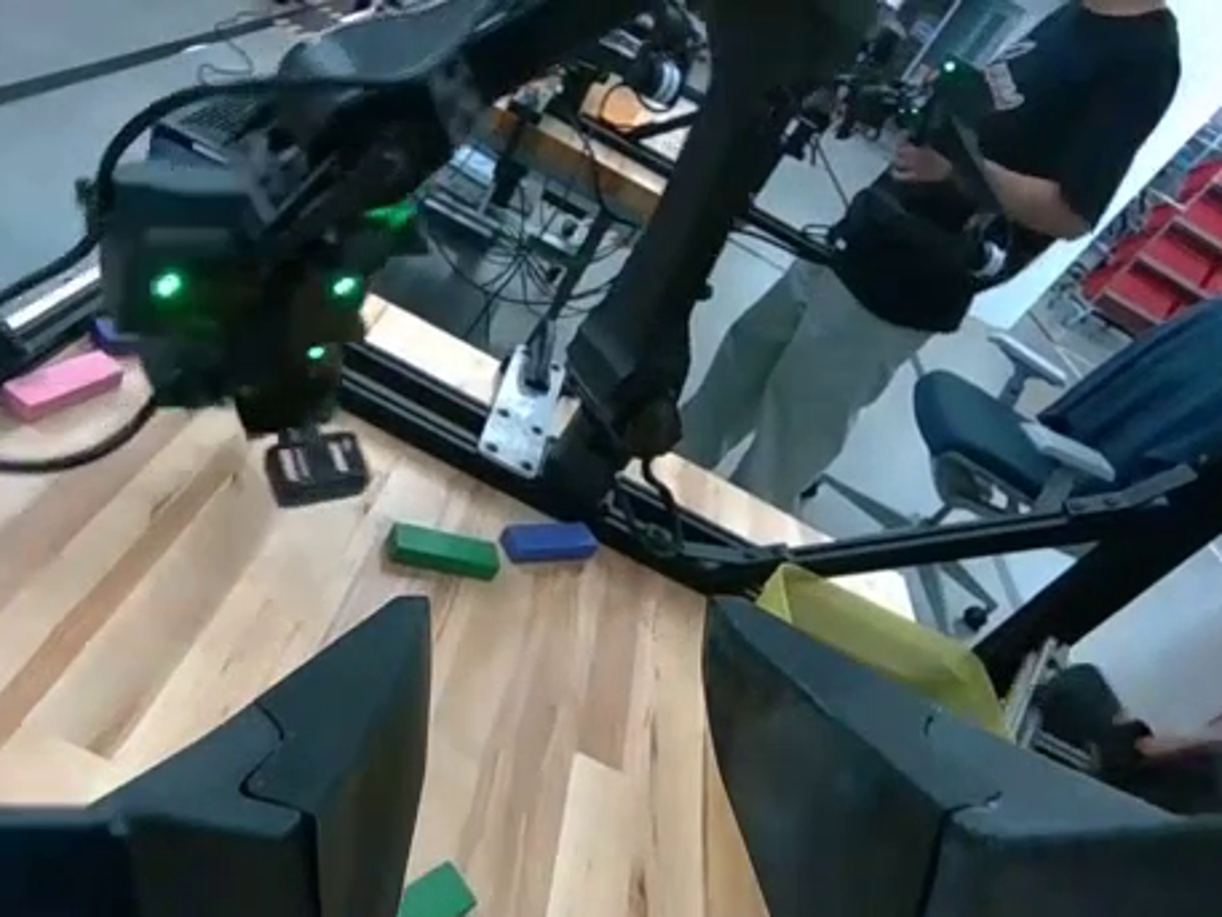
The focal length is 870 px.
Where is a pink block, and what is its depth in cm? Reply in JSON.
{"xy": [84, 375], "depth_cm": 54.9}
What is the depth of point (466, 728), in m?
0.496
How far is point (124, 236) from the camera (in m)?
0.372
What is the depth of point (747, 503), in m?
0.822
